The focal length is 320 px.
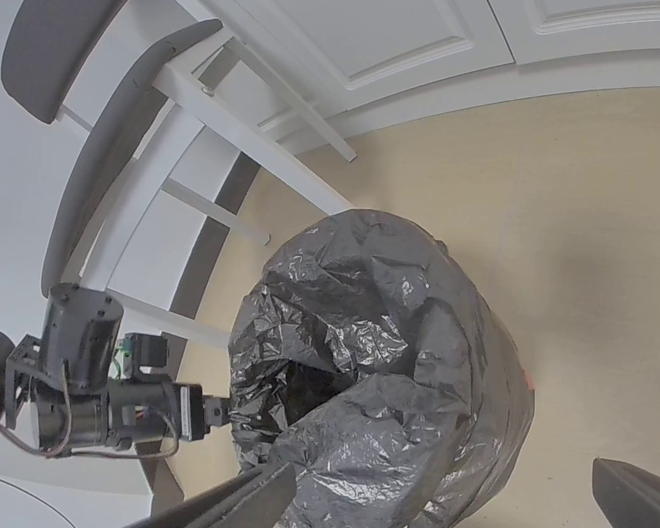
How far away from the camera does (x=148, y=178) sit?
36.6 cm

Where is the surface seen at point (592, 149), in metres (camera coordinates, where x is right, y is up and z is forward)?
(0.360, 0.183, 0.357)

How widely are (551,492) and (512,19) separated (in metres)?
0.627

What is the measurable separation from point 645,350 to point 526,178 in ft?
0.989

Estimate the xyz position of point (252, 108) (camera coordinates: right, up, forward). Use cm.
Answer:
(-22.6, 42.1, 88.5)

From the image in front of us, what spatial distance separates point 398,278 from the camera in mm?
186

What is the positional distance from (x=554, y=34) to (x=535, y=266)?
35.3 centimetres

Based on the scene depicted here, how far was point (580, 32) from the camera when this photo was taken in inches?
12.60

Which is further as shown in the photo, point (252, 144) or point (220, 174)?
point (220, 174)

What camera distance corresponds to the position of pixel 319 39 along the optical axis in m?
0.579

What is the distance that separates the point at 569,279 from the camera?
0.314m

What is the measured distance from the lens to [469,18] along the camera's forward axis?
0.406 metres

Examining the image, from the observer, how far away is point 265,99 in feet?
2.708

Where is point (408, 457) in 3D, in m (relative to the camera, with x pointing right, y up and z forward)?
(0.034, -0.096, 0.141)

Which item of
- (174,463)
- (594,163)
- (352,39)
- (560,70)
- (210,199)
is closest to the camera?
(594,163)

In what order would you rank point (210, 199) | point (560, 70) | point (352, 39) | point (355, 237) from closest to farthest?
point (355, 237) → point (560, 70) → point (352, 39) → point (210, 199)

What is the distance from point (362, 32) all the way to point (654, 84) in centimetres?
49.7

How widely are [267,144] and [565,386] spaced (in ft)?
1.397

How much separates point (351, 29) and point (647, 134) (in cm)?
51.4

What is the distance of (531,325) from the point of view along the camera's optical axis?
1.080 ft

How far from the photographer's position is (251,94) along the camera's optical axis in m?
0.822

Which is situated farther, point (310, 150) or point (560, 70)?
point (310, 150)
